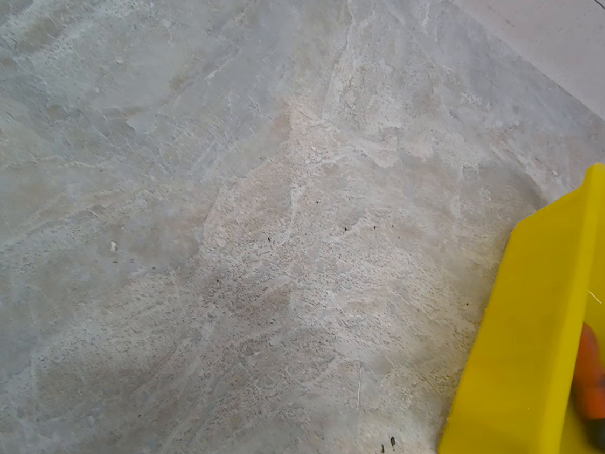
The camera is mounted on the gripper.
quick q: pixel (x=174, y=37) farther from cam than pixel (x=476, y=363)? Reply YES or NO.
YES
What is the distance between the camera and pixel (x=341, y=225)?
0.249 metres
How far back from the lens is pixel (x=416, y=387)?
0.216 metres
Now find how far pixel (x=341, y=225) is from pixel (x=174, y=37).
0.166 metres
